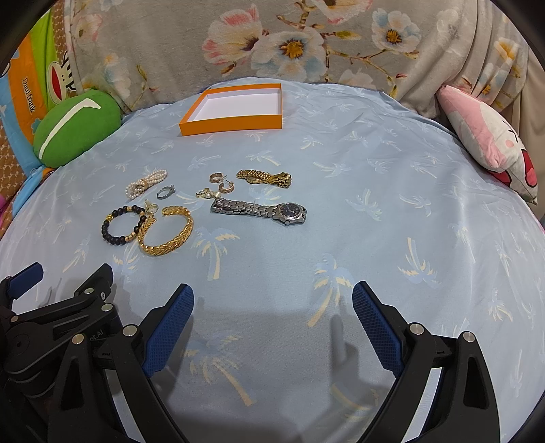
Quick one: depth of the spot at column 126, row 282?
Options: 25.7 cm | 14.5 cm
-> 14.5 cm
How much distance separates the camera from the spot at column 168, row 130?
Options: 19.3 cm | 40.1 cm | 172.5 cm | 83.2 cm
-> 40.1 cm
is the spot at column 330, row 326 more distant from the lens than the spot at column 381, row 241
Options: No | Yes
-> No
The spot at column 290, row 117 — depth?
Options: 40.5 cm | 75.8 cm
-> 40.5 cm
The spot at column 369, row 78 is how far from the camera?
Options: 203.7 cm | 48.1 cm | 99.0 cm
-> 48.1 cm
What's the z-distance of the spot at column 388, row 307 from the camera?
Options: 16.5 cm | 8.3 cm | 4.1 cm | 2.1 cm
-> 8.3 cm
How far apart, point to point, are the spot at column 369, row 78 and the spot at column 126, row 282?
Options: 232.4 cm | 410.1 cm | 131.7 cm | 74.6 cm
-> 74.6 cm
